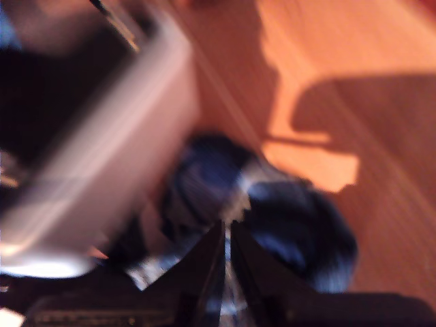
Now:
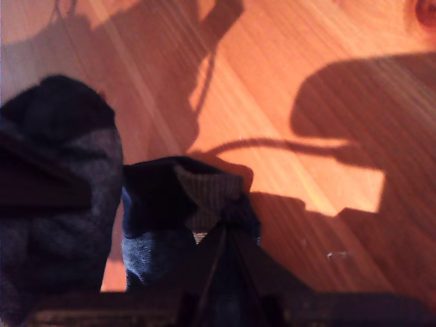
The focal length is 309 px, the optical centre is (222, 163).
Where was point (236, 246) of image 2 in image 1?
on the gripper
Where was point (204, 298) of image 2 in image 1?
on the gripper
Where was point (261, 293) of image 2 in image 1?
on the gripper
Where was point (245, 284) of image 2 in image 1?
on the gripper
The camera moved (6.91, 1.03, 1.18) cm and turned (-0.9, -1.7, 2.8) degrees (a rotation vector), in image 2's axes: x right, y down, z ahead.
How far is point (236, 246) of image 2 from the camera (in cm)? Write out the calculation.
Same point in image 1: it moves with the camera, so can't triangulate
Depth by eye ~ 10.5 cm
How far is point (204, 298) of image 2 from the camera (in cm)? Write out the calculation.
Same point in image 1: it moves with the camera, so can't triangulate
Depth by eye ~ 7.8 cm
